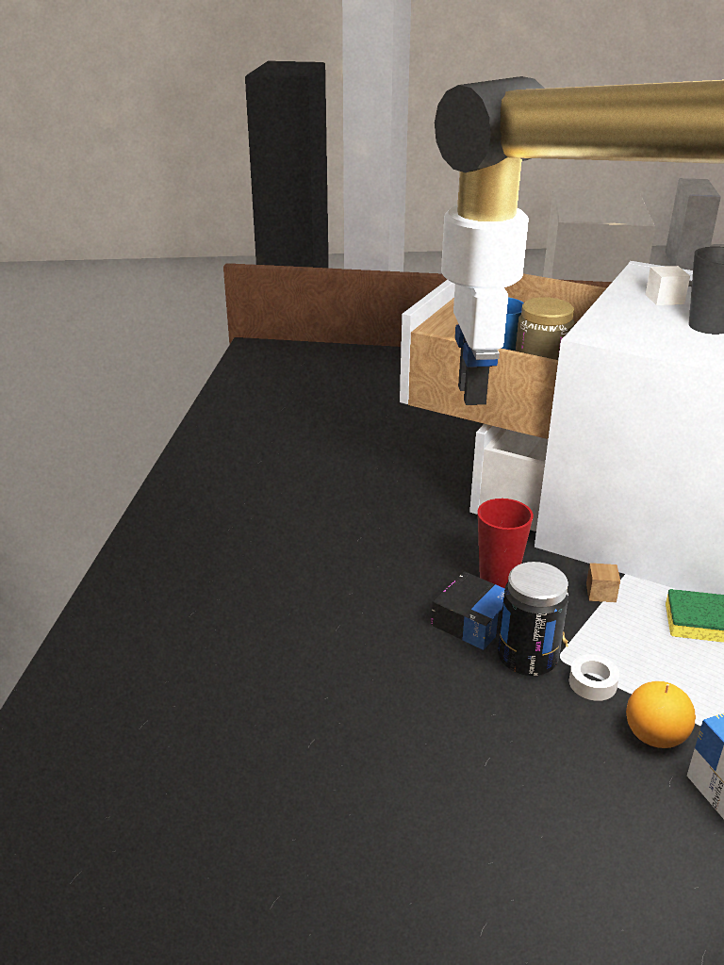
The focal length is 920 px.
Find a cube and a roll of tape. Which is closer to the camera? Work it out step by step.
Cube: at (602, 582), depth: about 111.0 cm
Roll of tape: at (592, 686), depth: about 97.7 cm
Compare the depths: 97.7 < 111.0
Closer: roll of tape
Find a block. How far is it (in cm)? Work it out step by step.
Location: (667, 286)
Opposite edges: (667, 267), (667, 304)
Size in pixels = 304 - 267 = 37 px
Physical size: about 4.7 cm
Depth = focal length * physical size / size in pixels = 920 * 4.7 / 37 = 116.9 cm
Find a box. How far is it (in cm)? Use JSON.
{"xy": [469, 610], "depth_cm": 105.5}
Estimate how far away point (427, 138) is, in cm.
397.8
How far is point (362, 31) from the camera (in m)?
1.794
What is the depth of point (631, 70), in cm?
390.2
